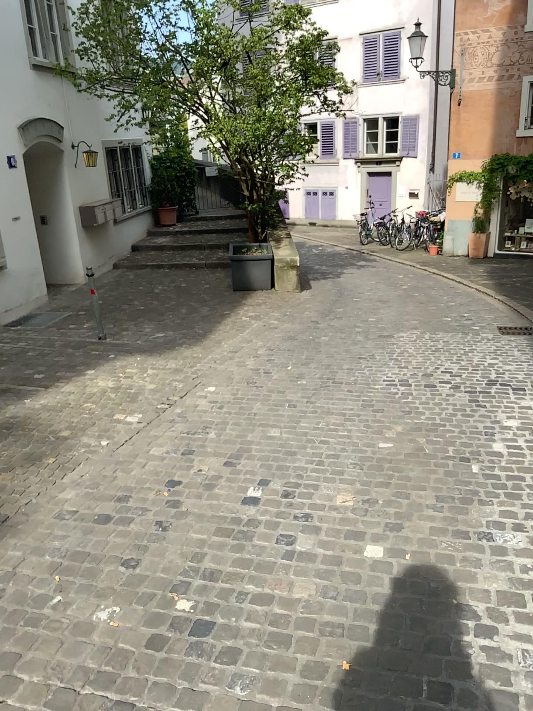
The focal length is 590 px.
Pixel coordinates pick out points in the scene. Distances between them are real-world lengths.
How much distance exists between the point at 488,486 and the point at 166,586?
173 cm

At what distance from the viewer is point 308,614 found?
2.24 meters

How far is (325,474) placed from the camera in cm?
333

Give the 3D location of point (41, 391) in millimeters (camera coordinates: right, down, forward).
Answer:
(-1816, 356, 4797)

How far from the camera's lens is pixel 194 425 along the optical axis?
163 inches

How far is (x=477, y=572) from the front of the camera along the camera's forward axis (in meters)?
2.43

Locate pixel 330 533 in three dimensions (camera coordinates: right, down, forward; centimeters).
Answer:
(30, 87, 276)

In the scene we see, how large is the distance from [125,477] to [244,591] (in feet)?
4.14

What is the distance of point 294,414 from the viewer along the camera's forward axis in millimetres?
4270

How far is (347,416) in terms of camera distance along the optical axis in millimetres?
4176

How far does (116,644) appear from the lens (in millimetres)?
2117

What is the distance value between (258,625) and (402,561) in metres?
0.71

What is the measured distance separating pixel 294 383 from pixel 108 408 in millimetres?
1515

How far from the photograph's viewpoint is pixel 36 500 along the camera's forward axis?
317cm

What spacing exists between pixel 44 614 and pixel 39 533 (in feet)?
2.07

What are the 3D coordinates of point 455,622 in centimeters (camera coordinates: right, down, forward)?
(69, 100, 216)

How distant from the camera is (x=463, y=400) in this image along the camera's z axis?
14.5 ft

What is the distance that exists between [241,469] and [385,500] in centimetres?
87
